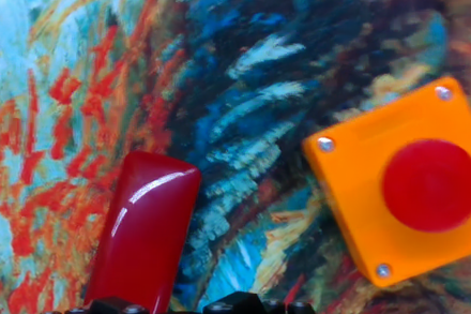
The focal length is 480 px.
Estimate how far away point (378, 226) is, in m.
0.23
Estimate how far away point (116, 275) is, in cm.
27.6
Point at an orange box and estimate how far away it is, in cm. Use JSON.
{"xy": [405, 239], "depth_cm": 22.7}
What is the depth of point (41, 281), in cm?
31.9
